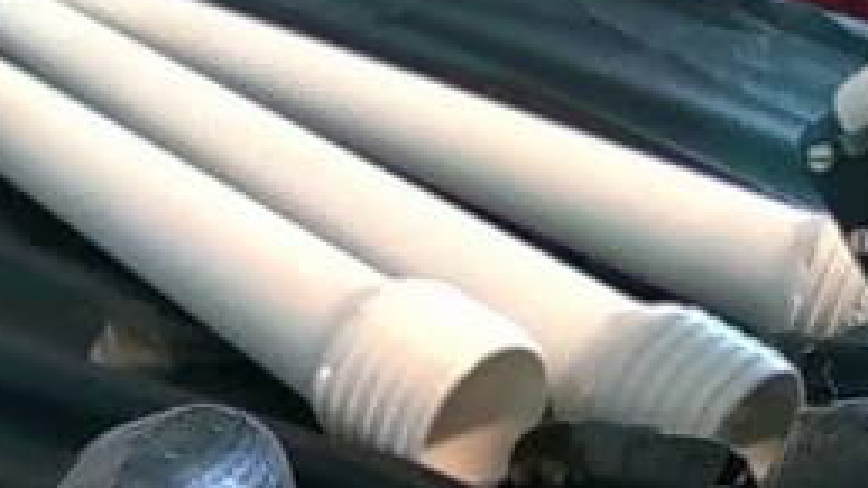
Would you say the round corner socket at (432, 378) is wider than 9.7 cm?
Nope
